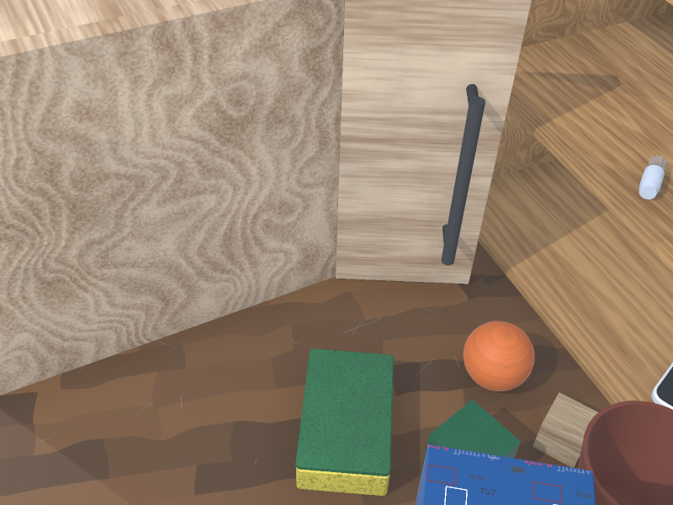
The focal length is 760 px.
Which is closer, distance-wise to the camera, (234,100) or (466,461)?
(466,461)

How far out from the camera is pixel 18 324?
0.575 meters

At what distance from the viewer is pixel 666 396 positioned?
24.16 inches

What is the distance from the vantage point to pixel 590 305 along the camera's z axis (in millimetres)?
689

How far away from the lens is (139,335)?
0.645 meters

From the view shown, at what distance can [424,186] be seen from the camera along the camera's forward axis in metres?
0.625

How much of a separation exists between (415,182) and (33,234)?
0.294 metres

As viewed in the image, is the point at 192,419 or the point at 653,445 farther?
the point at 192,419

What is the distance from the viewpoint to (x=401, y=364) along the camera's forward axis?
0.647m

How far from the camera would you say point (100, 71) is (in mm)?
468

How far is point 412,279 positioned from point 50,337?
0.317m

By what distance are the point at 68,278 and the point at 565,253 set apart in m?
0.452

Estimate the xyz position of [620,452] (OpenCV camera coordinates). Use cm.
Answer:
(20.3, 14.3, 54.5)

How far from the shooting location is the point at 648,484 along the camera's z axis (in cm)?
55.0

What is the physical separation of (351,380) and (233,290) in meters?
0.140

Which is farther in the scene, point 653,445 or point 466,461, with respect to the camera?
point 653,445

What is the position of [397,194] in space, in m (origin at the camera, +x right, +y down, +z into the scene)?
(0.051, -0.048, 0.632)

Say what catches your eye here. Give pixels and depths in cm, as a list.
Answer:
- ball [499, 356]: 59.3 cm
- cube [564, 429]: 56.8 cm
- plug [652, 178]: 54.9 cm
- sponge [346, 422]: 56.5 cm
